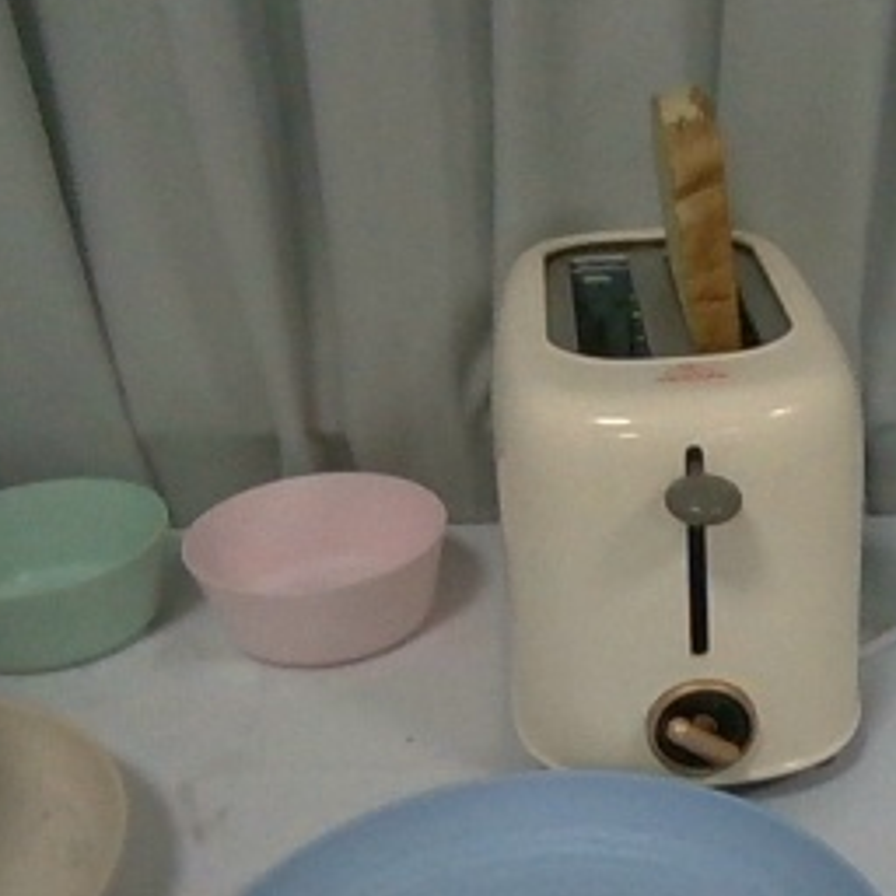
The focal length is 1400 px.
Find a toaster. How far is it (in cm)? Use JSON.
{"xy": [677, 484], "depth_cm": 44.5}
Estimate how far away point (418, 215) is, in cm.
62.2
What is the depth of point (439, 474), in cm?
70.0
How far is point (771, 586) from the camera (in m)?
0.481
